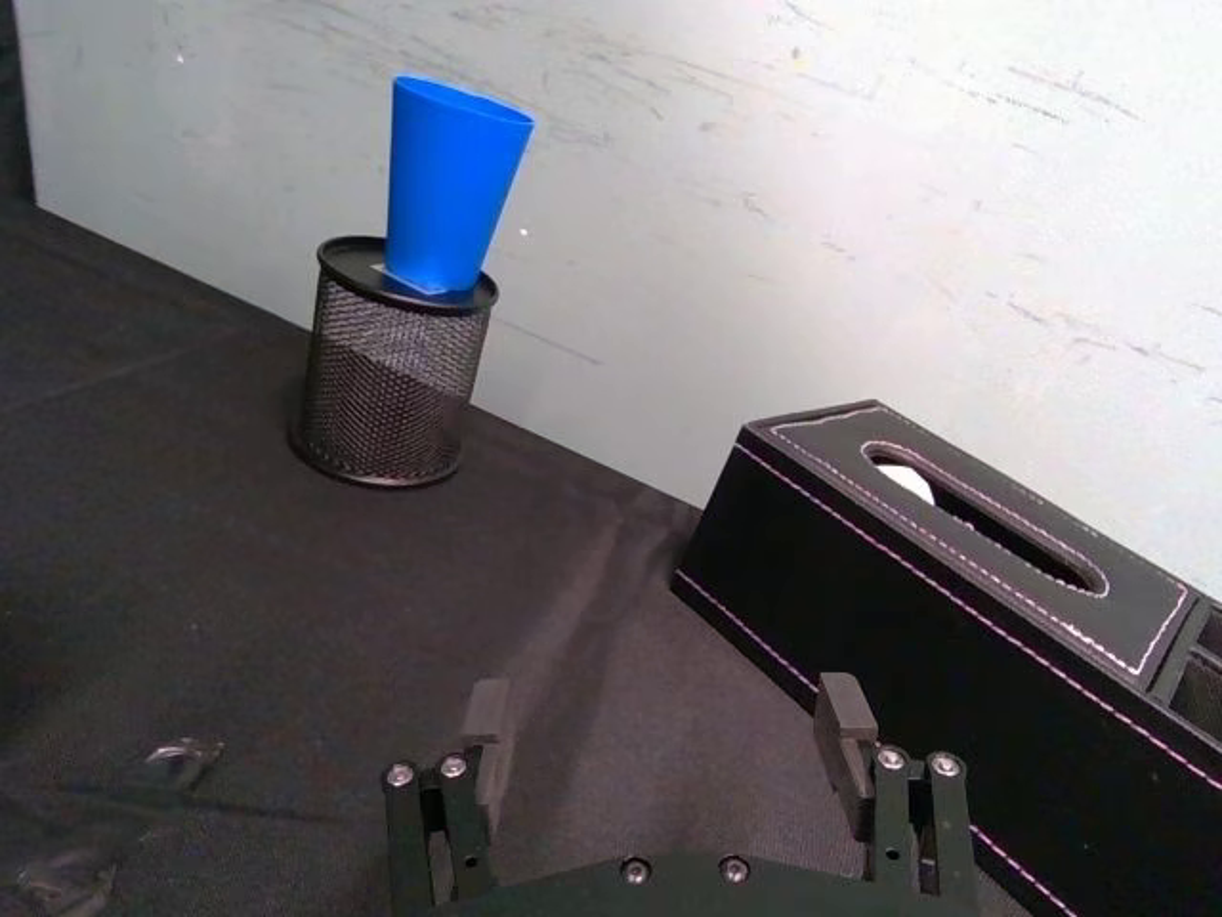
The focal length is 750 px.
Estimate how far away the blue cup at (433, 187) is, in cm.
32.1
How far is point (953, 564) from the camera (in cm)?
27.4
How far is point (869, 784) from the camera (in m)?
0.138
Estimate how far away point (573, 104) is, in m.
0.630
